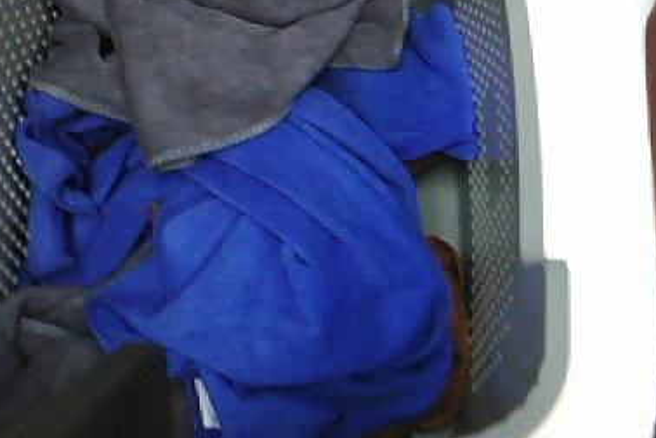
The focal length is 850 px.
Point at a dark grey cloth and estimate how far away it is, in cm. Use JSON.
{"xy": [195, 28], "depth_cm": 49.8}
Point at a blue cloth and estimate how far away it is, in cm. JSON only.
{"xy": [290, 289], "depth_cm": 44.0}
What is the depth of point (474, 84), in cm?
51.3
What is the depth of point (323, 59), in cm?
50.6
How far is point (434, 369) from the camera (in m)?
0.448
